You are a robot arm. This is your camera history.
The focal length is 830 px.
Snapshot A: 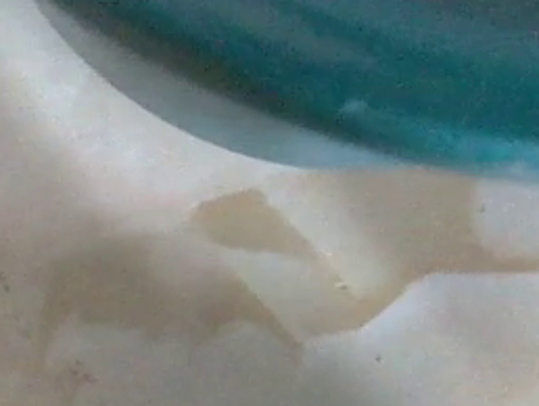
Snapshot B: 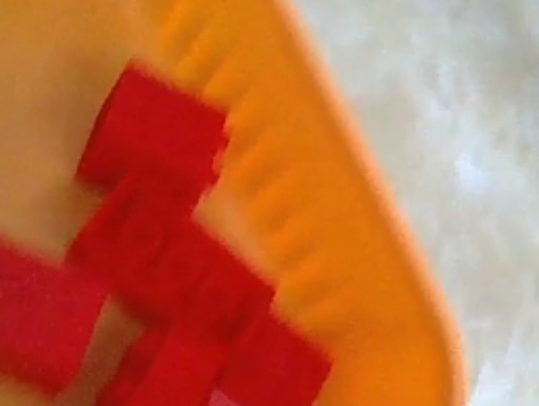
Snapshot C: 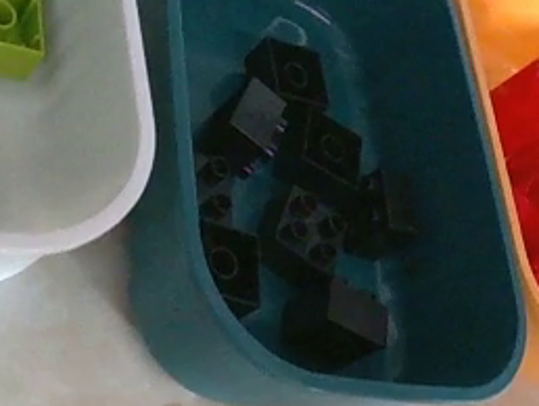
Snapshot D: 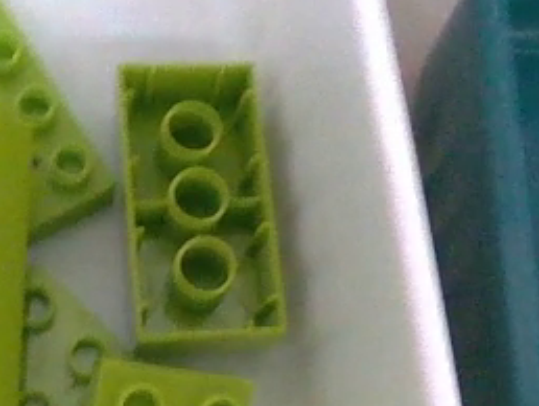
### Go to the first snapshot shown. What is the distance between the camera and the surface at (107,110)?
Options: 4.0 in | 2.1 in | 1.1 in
4.0 in

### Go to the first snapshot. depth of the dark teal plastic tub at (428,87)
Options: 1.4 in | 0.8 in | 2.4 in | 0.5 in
1.4 in

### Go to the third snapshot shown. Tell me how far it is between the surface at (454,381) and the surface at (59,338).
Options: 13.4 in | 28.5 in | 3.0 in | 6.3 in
6.3 in

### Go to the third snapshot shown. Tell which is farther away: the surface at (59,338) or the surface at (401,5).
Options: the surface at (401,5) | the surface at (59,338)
the surface at (401,5)

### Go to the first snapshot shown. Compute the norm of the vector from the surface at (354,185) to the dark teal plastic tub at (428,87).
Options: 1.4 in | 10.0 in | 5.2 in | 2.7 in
2.7 in

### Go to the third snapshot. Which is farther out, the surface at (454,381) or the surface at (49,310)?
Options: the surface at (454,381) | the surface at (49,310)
the surface at (454,381)

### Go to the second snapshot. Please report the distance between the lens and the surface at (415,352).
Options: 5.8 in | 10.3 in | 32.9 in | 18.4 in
10.3 in

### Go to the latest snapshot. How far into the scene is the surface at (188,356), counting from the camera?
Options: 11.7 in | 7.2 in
7.2 in

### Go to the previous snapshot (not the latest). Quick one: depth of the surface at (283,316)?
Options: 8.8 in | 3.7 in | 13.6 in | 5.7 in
13.6 in

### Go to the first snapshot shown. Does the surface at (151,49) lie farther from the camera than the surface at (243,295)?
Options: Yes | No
No

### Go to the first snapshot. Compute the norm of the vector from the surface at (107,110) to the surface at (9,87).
0.5 in.

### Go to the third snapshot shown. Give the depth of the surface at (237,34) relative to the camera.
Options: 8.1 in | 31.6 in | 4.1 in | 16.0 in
16.0 in

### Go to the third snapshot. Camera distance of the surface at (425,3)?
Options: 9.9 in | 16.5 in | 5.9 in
16.5 in

